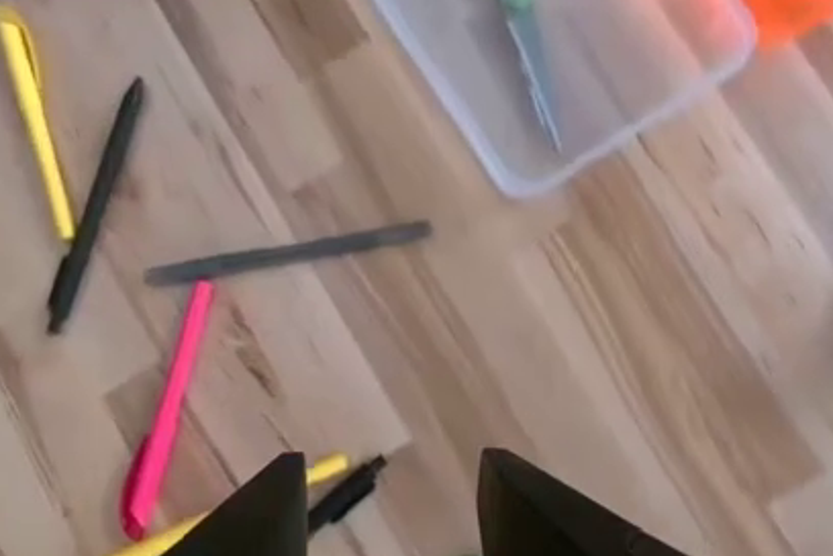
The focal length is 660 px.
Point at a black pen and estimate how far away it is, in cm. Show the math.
Position in the image: (72, 270)
Opposite edges: (51, 331), (138, 78)
Size in pixels = sqrt((138 - 51)^2 + (331 - 78)^2) = 268 px
True size ≈ 14.4 cm
Distance from the camera = focal length * true size / size in pixels = 660 * 14.4 / 268 = 35.5 cm
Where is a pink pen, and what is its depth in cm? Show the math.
Position in the image: (158, 444)
Opposite edges: (128, 535), (204, 282)
Size in pixels = sqrt((204 - 128)^2 + (535 - 282)^2) = 264 px
True size ≈ 13.7 cm
Distance from the camera = focal length * true size / size in pixels = 660 * 13.7 / 264 = 34.2 cm
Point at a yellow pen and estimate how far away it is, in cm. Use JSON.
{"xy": [17, 37], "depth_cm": 35.9}
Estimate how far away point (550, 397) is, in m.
0.331
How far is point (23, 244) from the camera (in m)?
0.362
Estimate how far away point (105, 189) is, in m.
0.353
